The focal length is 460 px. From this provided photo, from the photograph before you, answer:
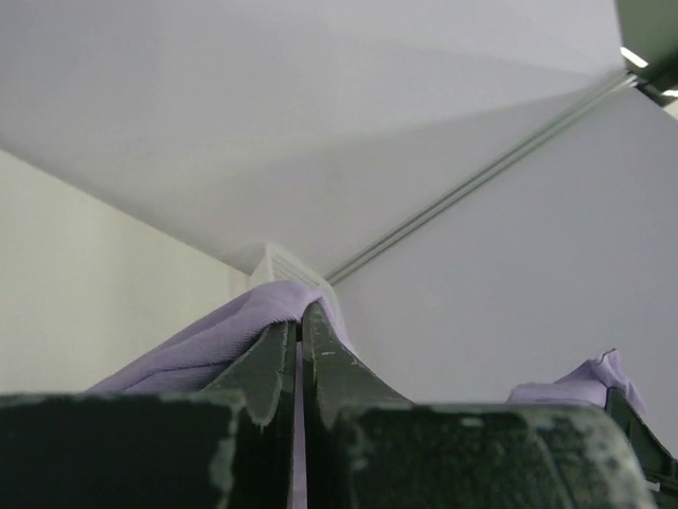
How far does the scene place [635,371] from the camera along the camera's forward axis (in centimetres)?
84.1

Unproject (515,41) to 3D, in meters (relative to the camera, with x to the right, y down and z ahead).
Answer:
(0.335, -0.406, 0.898)

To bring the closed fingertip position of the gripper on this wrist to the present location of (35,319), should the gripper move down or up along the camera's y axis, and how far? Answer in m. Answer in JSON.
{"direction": "down", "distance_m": 0.068}

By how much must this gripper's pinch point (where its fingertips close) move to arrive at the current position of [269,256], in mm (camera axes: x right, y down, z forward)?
(-148, -15, 898)

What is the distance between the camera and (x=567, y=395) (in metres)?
0.518

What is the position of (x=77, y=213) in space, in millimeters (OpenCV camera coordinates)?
(-448, -70, 755)

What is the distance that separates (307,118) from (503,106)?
0.444m

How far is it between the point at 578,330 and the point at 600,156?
0.388 metres

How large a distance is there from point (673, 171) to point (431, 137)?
46.8 cm

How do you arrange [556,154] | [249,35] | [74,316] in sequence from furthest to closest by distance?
1. [556,154]
2. [249,35]
3. [74,316]

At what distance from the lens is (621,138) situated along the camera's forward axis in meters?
1.016

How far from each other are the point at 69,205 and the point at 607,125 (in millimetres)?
1105

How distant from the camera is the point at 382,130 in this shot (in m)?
0.949

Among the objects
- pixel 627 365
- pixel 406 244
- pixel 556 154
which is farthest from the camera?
pixel 406 244

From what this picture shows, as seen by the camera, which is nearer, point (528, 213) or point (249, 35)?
point (249, 35)

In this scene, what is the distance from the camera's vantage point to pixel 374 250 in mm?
1221

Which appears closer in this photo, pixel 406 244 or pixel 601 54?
pixel 601 54

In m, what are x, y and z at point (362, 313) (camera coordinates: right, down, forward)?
(0.059, 0.151, 1.190)

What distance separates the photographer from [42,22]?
0.603 metres

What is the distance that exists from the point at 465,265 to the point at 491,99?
0.368m

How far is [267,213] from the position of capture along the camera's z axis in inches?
39.59

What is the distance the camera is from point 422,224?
3.906 feet

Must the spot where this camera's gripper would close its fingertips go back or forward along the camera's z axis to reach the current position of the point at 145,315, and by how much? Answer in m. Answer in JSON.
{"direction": "forward", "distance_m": 0.608}

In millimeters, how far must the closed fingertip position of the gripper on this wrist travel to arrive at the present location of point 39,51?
705

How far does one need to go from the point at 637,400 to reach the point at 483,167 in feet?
2.311

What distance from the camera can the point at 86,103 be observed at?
0.701 meters
